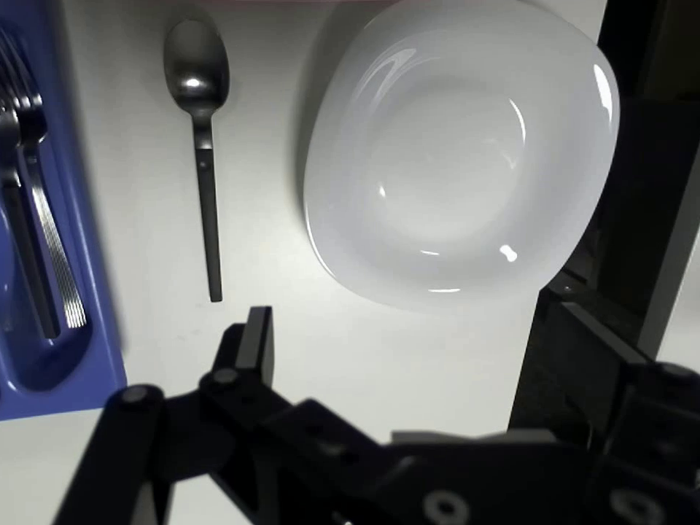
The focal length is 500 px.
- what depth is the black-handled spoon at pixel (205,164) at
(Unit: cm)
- The black-handled spoon at pixel (205,164) sits about 33.1 cm away.
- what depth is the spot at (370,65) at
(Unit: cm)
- The spot at (370,65) sits about 32.7 cm away.
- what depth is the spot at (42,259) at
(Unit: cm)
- The spot at (42,259) sits about 33.1 cm away.
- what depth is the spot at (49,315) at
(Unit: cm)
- The spot at (49,315) sits about 33.9 cm away.
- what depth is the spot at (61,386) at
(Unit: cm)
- The spot at (61,386) sits about 32.3 cm away.
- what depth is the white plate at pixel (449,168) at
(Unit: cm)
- The white plate at pixel (449,168) sits about 37.8 cm away.
